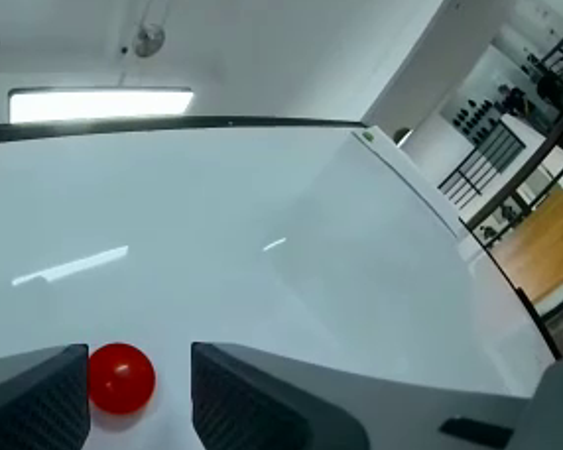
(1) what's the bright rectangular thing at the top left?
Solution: a ceiling light
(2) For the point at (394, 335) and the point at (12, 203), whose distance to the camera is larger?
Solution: The point at (394, 335)
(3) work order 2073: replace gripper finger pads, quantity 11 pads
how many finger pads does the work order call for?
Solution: 11 pads
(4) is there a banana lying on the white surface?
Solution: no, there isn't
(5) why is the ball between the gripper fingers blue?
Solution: it's not blue, it's red
